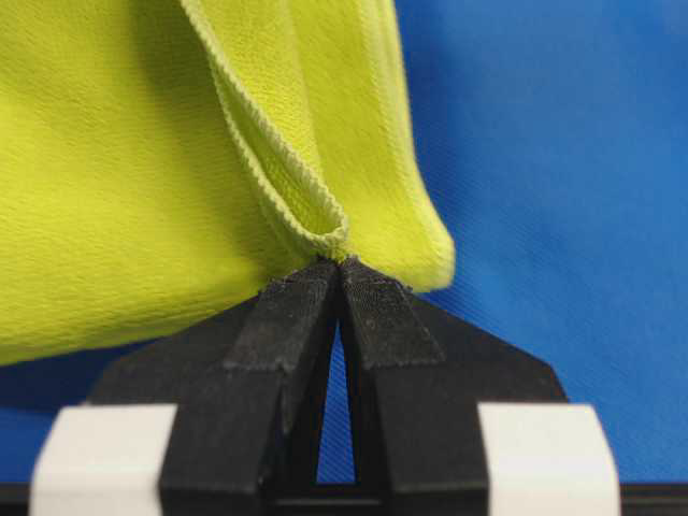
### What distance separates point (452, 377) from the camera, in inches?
It's 3.5 inches away.

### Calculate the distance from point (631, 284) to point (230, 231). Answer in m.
That's roughly 0.118 metres.

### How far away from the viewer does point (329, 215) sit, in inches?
6.3 inches.

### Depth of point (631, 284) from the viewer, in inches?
I'd say 7.9 inches.

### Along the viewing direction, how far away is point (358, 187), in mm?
178 millimetres from the camera.

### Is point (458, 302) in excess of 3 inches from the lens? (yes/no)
yes

